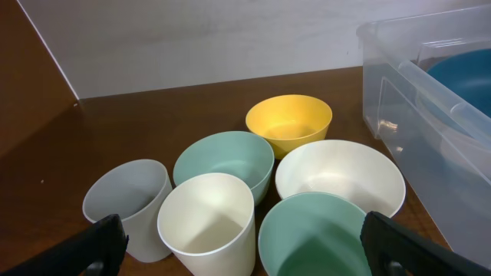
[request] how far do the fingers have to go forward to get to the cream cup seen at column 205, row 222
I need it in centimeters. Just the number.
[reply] 10.5
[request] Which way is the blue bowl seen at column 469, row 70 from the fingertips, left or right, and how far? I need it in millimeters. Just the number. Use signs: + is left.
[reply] -297
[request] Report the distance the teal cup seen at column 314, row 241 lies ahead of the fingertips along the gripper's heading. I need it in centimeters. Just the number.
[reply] 8.0
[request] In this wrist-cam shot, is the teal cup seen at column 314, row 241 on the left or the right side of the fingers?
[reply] right
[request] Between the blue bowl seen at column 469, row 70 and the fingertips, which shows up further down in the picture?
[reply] the fingertips
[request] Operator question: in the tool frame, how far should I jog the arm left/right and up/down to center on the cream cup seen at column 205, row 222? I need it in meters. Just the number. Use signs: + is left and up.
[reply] (0.037, -0.102)
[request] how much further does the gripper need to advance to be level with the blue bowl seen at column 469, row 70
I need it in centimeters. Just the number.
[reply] 26.4
